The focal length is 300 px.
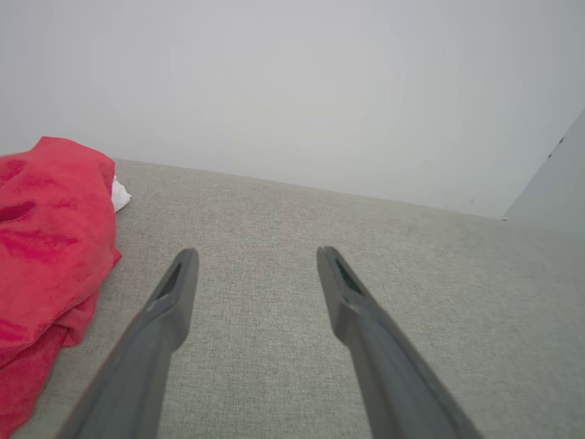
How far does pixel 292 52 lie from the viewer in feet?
1.606

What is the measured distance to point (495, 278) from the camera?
1.147 feet

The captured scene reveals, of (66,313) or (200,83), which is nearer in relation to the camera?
(66,313)

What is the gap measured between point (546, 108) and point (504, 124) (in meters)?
0.086

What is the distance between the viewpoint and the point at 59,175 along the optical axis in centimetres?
16.2

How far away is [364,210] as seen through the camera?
0.422 m

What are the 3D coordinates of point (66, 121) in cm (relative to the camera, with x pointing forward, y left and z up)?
(48.0, 40.4, 17.6)

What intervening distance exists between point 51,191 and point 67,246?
3.3cm

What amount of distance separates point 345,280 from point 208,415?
14.5cm

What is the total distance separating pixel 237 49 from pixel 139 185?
287mm

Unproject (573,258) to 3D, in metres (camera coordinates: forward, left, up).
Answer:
(0.455, -0.401, -0.056)

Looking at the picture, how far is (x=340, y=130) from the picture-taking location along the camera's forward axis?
585mm

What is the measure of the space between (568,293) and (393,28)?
447 millimetres

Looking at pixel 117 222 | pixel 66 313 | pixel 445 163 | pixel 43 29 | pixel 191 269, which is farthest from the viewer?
pixel 445 163

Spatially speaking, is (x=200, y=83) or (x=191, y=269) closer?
(x=191, y=269)

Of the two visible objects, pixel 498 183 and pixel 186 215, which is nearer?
pixel 186 215

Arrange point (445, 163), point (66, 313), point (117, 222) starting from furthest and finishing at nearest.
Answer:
point (445, 163) > point (117, 222) > point (66, 313)

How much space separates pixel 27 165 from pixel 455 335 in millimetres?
339

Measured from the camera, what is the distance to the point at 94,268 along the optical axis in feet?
0.548

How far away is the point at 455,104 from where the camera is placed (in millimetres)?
591

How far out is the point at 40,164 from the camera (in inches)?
6.26

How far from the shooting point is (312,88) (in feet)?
1.738

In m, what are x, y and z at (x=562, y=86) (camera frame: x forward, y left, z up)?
(0.604, -0.526, 0.258)
